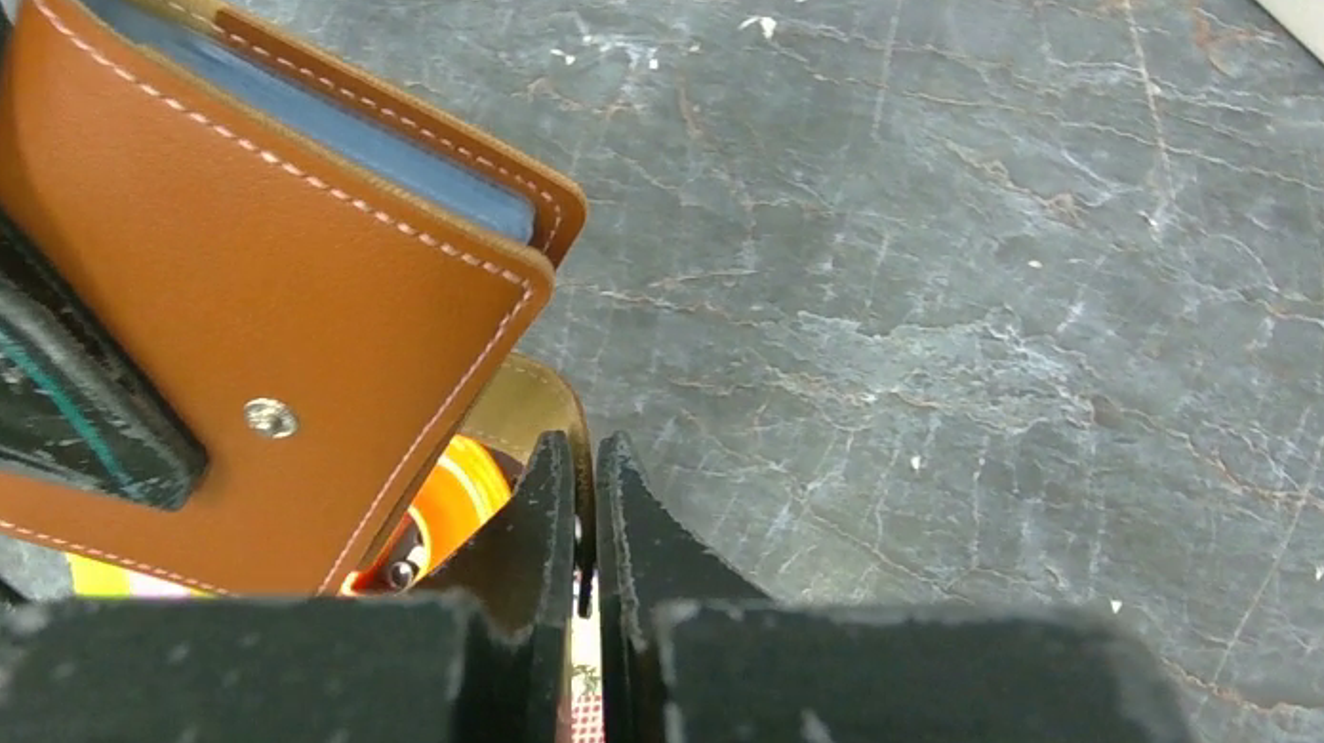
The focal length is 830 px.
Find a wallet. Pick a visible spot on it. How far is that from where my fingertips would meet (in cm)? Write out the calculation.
Where the fingertips would meet: at (589, 448), depth ≈ 15.0 cm
Wallet: at (307, 239), depth ≈ 10.6 cm
Ahead = object depth - fingertip depth = 10.6 - 15.0 = -4.4 cm
Right of the fingertips ≈ -3.6 cm
Down from the fingertips ≈ -3.2 cm
Distance = √(ahead² + right² + down²) = √((-4.4)² + (-3.6)² + (-3.2)²) = 6.5 cm
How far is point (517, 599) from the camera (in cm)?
7.7
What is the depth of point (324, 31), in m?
0.324
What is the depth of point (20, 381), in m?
0.120
